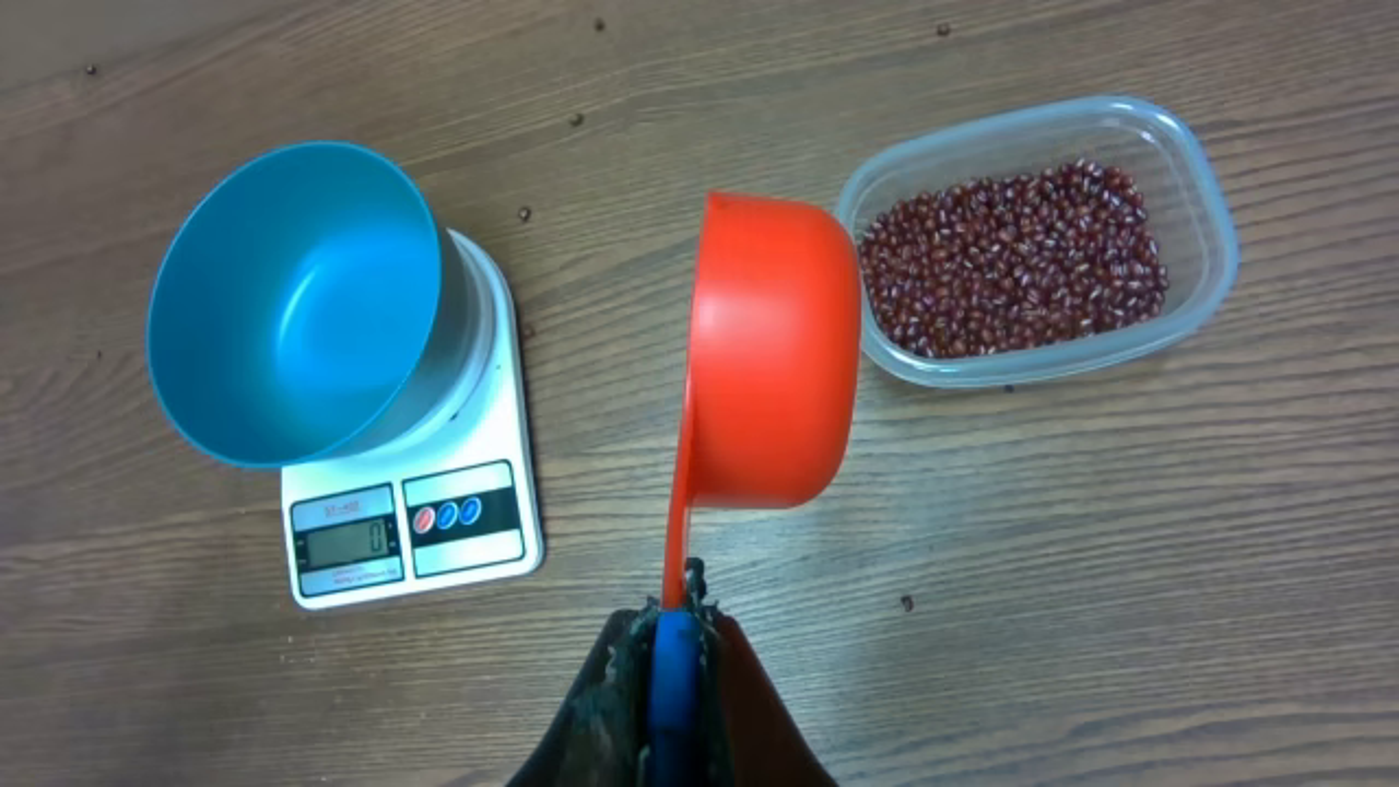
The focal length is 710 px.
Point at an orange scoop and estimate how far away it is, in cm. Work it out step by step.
Pixel: (774, 313)
Opposite edges: (685, 400), (848, 418)
Span in pixels = √((848 - 685)² + (418 - 400)²) = 164 px
Actual span ≈ 2.7 cm
Distance from the camera = focal length · actual span / span in pixels = 710 · 2.7 / 164 = 11.7 cm
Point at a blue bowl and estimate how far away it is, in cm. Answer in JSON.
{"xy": [298, 283], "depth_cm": 41.5}
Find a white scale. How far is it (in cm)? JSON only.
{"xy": [409, 514], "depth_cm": 39.8}
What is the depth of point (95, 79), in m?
0.558
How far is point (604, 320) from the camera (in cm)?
42.0
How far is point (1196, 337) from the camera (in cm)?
35.1
